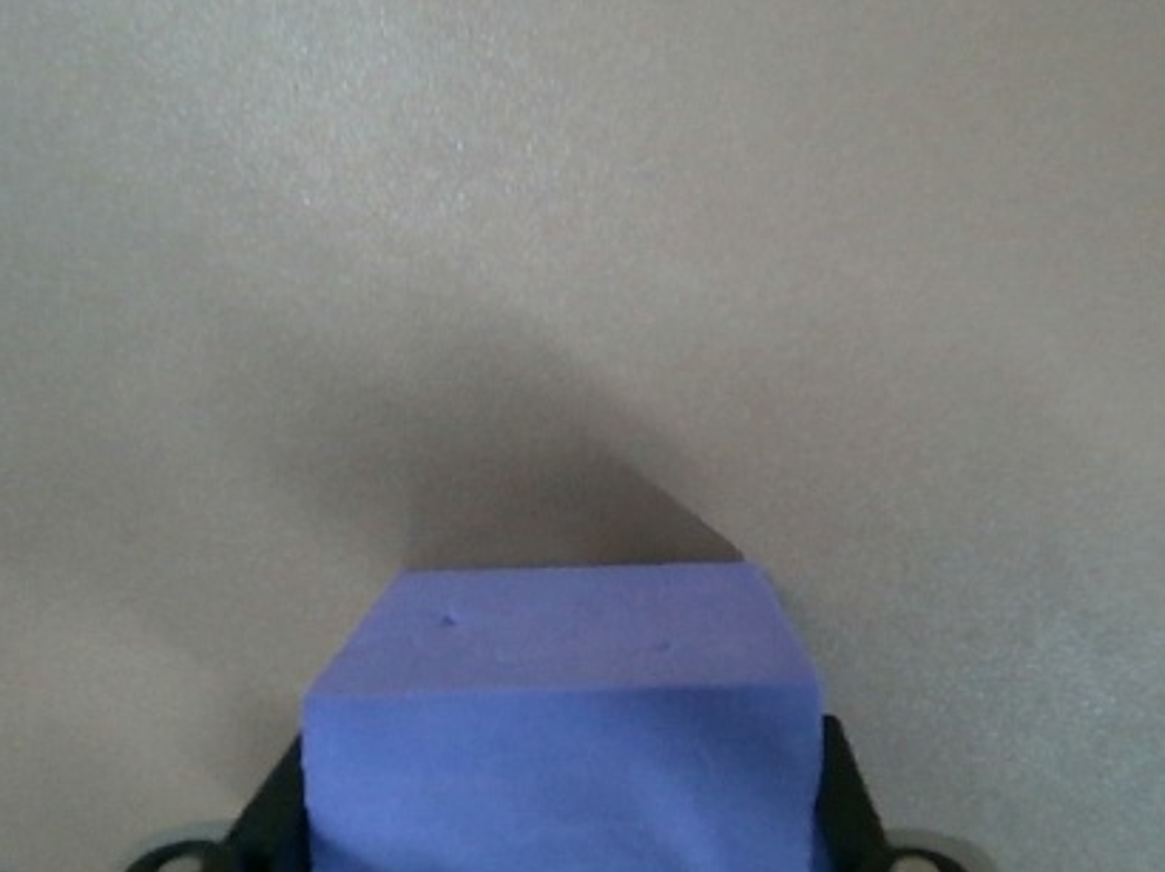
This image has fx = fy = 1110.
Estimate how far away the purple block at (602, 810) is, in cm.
13.1
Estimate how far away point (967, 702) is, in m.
0.190
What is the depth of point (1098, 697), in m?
0.191
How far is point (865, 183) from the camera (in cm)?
18.2
